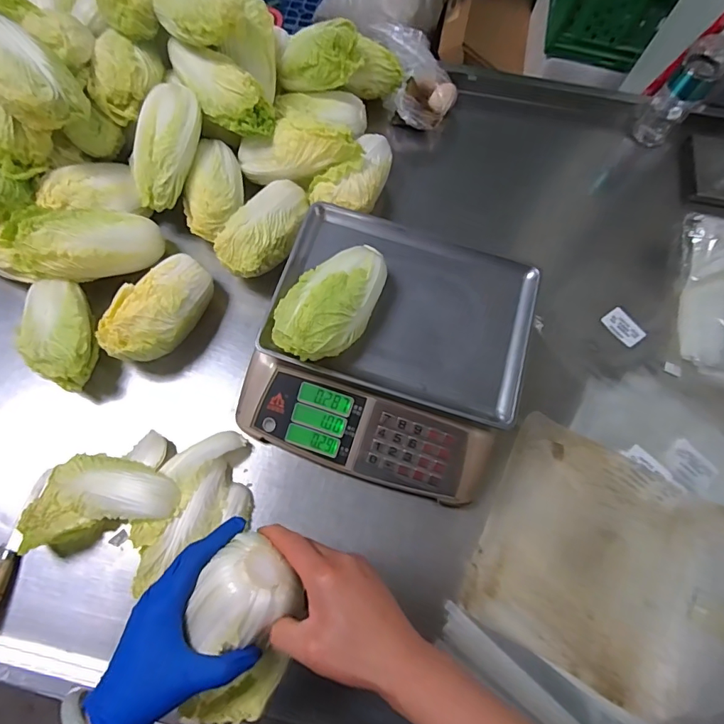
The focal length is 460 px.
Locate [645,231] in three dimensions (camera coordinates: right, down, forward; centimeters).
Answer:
(54.2, -25.2, 93.0)

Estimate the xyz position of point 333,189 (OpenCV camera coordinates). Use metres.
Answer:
(-0.043, -0.251, 0.664)

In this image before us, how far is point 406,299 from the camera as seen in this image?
60.7 centimetres

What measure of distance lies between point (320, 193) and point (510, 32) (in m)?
1.07

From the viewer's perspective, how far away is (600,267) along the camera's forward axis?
100.9cm

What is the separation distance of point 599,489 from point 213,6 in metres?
0.80

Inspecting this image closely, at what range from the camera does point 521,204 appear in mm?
1201

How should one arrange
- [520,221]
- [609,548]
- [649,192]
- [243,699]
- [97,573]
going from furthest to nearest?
[520,221] > [649,192] > [609,548] > [97,573] > [243,699]

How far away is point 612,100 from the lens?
102.9 cm

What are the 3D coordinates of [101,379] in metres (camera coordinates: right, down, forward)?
(-0.355, 0.023, 0.608)

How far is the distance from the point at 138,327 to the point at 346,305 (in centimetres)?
26.4

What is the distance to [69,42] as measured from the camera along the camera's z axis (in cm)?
59.0

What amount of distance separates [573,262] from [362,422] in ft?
2.41

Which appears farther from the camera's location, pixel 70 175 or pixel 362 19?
pixel 362 19

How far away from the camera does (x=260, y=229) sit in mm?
610

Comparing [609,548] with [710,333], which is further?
[710,333]

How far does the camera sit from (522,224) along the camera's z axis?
3.997ft

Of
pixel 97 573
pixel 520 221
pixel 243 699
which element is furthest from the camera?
pixel 520 221

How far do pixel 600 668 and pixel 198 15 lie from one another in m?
0.93

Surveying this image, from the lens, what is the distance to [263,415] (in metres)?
0.59

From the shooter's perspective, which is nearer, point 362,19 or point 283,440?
point 283,440

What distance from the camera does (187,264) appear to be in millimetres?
603

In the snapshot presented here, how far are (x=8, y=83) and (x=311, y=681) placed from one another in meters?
0.83
